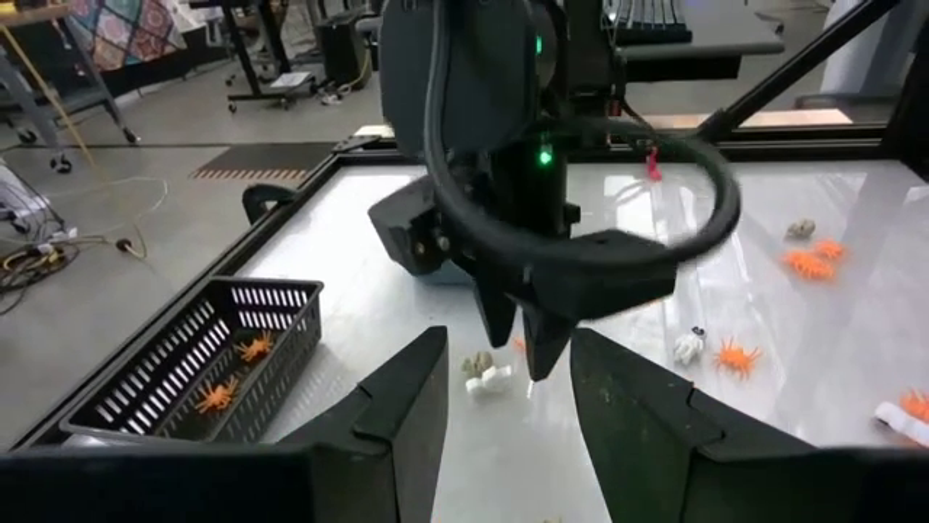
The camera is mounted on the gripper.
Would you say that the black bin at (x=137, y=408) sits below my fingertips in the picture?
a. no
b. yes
b
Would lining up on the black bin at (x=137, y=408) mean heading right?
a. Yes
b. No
b
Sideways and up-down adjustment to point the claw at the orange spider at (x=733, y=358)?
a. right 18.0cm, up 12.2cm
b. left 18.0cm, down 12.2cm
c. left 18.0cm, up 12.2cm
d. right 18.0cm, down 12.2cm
d
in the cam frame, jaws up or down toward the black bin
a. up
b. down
b
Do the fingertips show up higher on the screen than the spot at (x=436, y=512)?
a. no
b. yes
b
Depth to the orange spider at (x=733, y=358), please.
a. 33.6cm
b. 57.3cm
a
